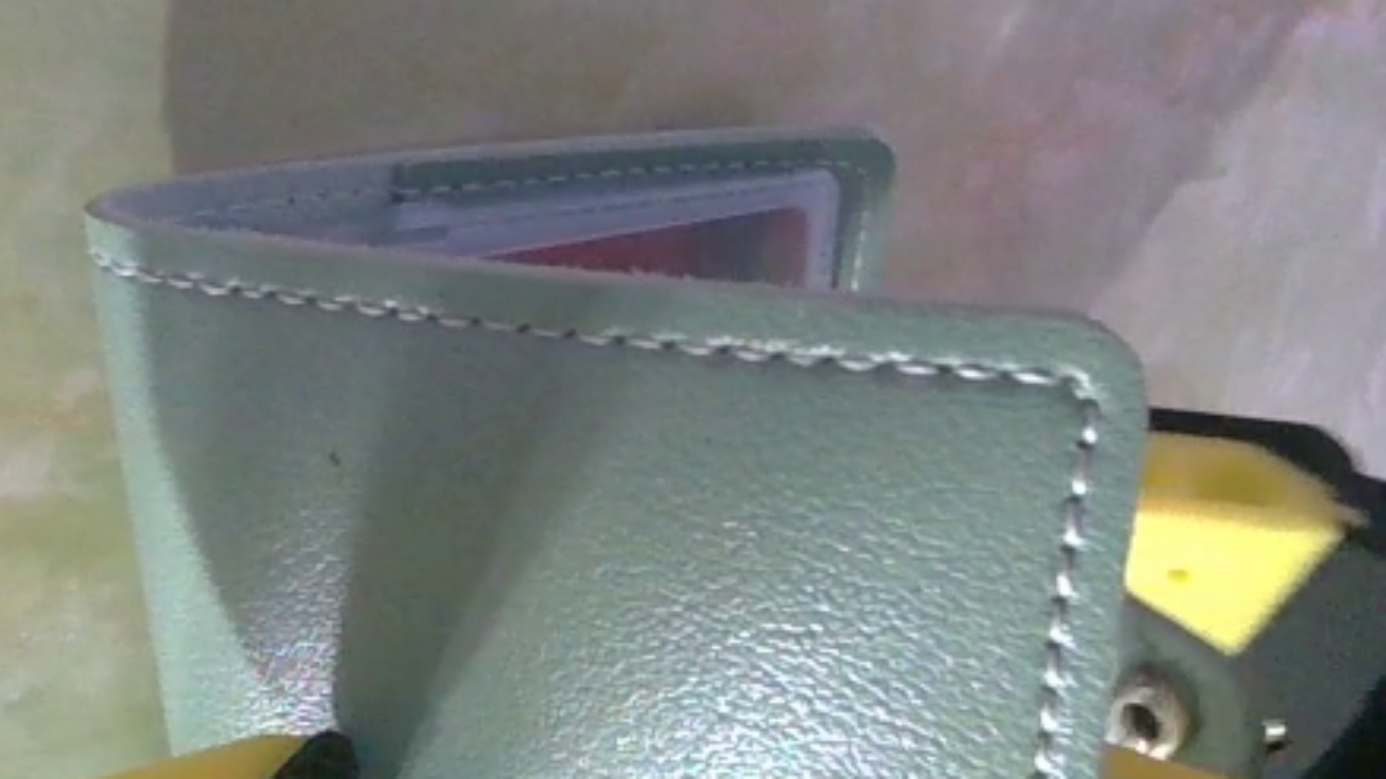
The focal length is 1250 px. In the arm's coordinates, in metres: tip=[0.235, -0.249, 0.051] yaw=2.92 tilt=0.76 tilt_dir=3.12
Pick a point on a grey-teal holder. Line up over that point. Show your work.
Grey-teal holder: at (688, 622)
Spot straight below the gripper: (669, 720)
Gap right in the picture ≈ -0.008 m
Gap up in the picture ≈ 0.019 m
Picture right, in the arm's axes = (cos(yaw), sin(yaw)) = (cos(2.92), sin(2.92)) = (-0.976, 0.220)
Picture up, in the arm's axes = (-sin(yaw), cos(yaw)) = (-0.220, -0.976)
Move = gap right × picture right + gap up × picture up = -0.008 × (-0.976, 0.220) + 0.019 × (-0.220, -0.976) = (0.004, -0.020) m
Goal = tip + move = (0.235, -0.249) + (0.004, -0.020) = (0.239, -0.269) m
Length of the move = √(0.004² + (-0.020)²) = 0.02040 m
Already lined up (within 0.02 m)? 0.02040 ≥ 0.02, so no
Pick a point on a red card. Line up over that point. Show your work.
Red card: at (656, 245)
Spot straight below the gripper: (669, 720)
Gap right in the picture ≈ 0.025 m
Gap up in the picture ≈ 0.026 m
Picture right, in the arm's axes = (cos(yaw), sin(yaw)) = (cos(2.92), sin(2.92)) = (-0.976, 0.220)
Picture up, in the arm's axes = (-sin(yaw), cos(yaw)) = (-0.220, -0.976)
Move = gap right × picture right + gap up × picture up = 0.025 × (-0.976, 0.220) + 0.026 × (-0.220, -0.976) = (-0.030, -0.020) m
Goal = tip + move = (0.235, -0.249) + (-0.030, -0.020) = (0.205, -0.269) m
Length of the move = √((-0.030)² + (-0.020)²) = 0.036 m
Already lined up (within 0.02 m)? 0.036 ≥ 0.02, so no
